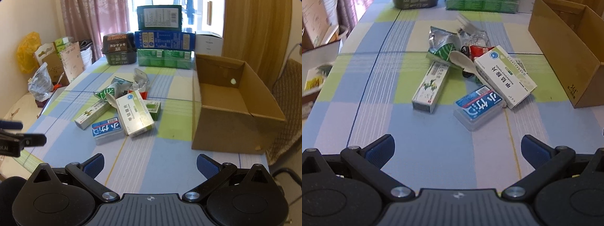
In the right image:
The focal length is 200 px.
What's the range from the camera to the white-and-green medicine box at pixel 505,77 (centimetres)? about 36.8cm
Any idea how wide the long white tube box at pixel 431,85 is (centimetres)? about 4.2cm
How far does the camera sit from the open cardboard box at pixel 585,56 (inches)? about 12.9in
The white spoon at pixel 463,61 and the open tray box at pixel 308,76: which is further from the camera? the open tray box
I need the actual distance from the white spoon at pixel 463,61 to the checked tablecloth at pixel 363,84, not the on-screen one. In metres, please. about 0.225m
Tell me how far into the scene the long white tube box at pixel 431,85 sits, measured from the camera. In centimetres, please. about 36.5cm
